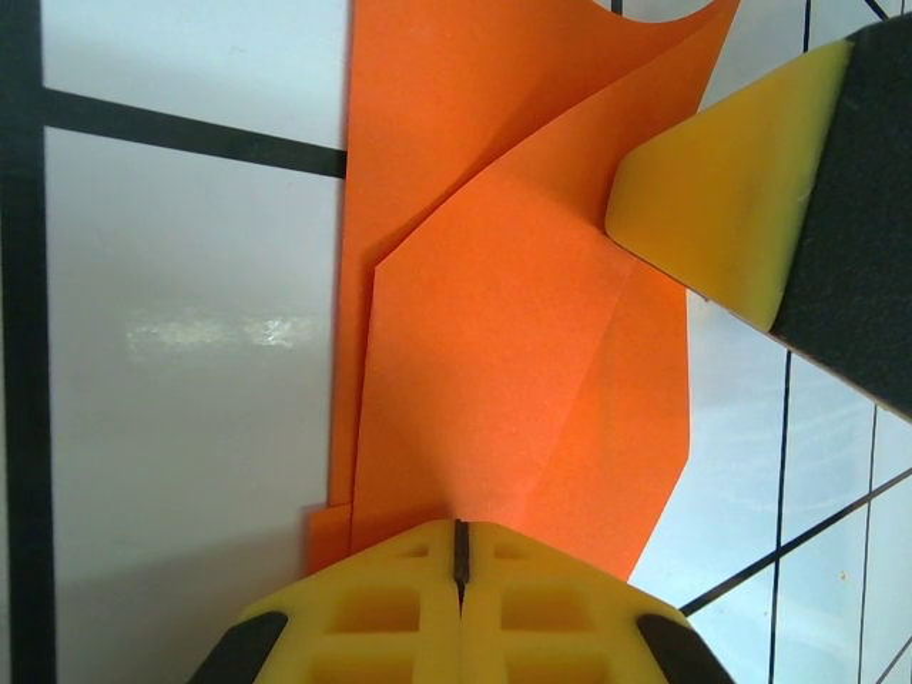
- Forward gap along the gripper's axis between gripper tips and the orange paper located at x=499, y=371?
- 0.7 in
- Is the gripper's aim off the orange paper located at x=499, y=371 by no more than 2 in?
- yes
